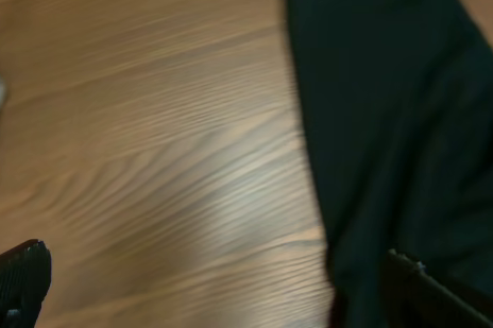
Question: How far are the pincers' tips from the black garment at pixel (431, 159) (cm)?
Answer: That's about 33.2 centimeters.

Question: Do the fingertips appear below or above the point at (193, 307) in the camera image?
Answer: The fingertips appear above the point at (193, 307) in the camera image.

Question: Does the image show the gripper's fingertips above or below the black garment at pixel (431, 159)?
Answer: In the image, the gripper's fingertips are below the black garment at pixel (431, 159).

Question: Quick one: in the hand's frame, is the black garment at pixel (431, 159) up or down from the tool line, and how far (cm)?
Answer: You'd move 10.0 centimeters down.

